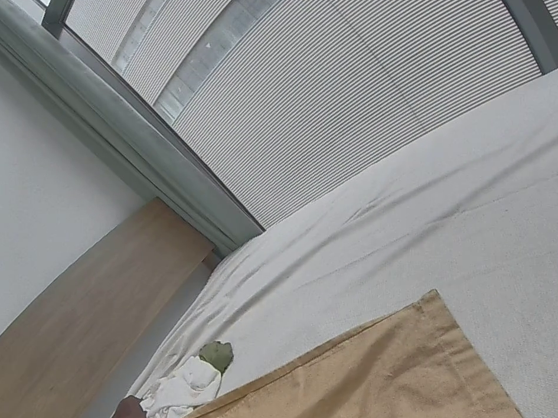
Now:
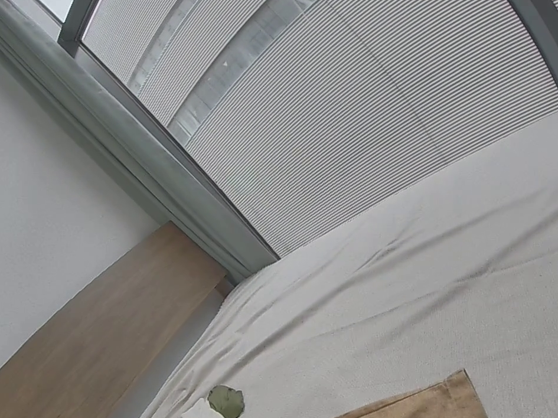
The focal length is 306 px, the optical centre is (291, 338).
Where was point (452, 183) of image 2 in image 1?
[430, 148]
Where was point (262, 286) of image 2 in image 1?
[249, 254]
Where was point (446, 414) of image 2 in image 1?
[419, 325]
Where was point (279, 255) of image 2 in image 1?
[264, 227]
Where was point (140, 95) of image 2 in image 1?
[125, 76]
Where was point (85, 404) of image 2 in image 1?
[77, 375]
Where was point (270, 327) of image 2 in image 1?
[257, 287]
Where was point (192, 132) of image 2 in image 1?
[176, 115]
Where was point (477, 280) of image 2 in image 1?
[448, 220]
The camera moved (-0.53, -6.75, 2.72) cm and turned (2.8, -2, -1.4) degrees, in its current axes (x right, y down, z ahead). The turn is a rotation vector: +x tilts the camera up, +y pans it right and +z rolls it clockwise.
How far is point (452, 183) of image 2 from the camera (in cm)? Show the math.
Same point in image 1: (430, 148)
Lens distortion: too large to triangulate
Depth ≈ 66.5 cm
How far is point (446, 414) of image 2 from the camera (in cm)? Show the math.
Same point in image 1: (419, 325)
Lens distortion: too large to triangulate
Depth ≈ 27.0 cm
